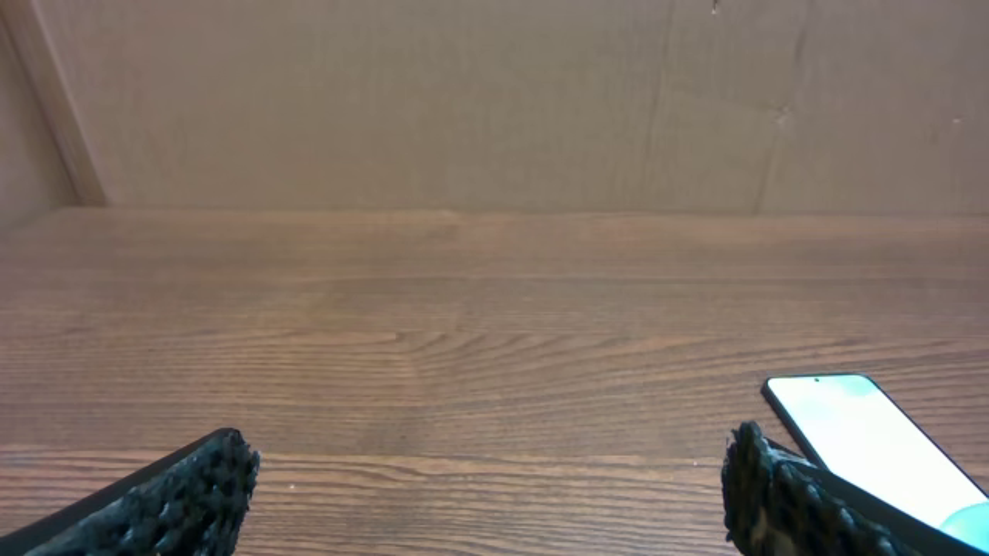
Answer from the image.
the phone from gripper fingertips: 310mm.
